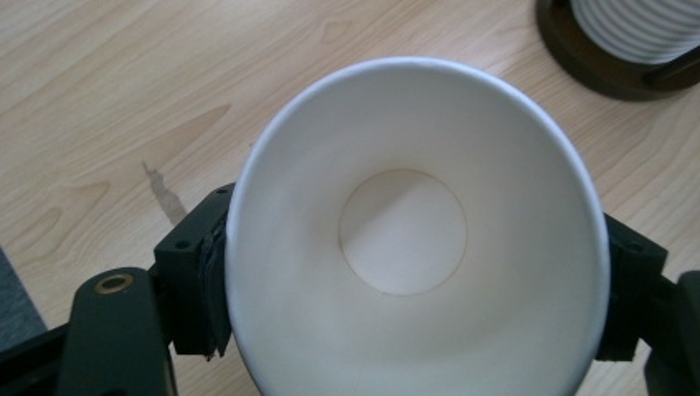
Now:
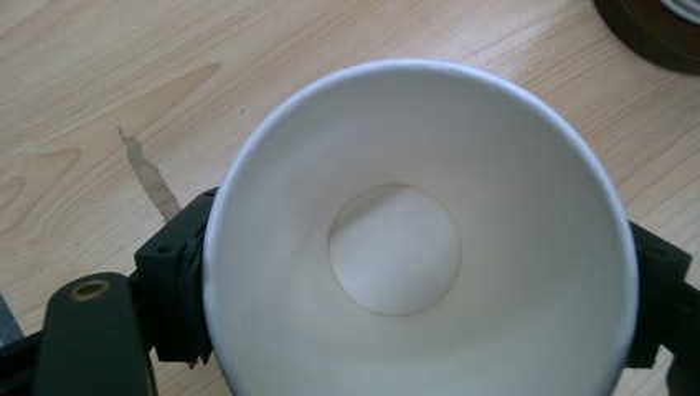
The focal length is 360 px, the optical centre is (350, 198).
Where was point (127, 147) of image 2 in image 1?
[151, 179]
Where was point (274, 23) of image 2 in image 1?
[276, 70]
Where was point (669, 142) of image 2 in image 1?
[616, 158]
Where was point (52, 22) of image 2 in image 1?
[85, 75]
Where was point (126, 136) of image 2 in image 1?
[149, 169]
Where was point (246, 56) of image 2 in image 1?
[253, 98]
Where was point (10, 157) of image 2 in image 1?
[48, 191]
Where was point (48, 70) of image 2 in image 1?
[81, 115]
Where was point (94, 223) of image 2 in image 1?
[122, 246]
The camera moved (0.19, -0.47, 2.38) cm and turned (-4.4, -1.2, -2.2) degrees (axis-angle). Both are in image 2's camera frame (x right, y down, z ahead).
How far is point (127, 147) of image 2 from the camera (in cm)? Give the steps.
Match in image 1: (151, 179)
Lens distortion: small
With the camera's turn undone = (151, 179) rotated by (4.4, 1.2, 2.2) degrees = (161, 144)
Disparity in x = 161 - 127 = 34 px
Pixels from centre = 161 - 350 = -189 px
Depth = (focal length * move right - pixels from centre * move ahead) / disparity = (360 * 0.19 - (-189) * 2.38) / 34 = (68.4 - (-449.82)) / 34 = 518.22 / 34 = 15.2 cm
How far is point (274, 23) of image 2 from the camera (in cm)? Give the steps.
Match in image 1: (276, 70)
Lens distortion: small
With the camera's turn undone = (276, 70) rotated by (4.4, 1.2, 2.2) degrees = (287, 36)
Disparity in x = 287 - 274 = 13 px
Pixels from centre = 287 - 350 = -63 px
Depth = (focal length * move right - pixels from centre * move ahead) / disparity = (360 * 0.19 - (-63) * 2.38) / 13 = (68.4 - (-149.94)) / 13 = 218.34 / 13 = 16.8 cm
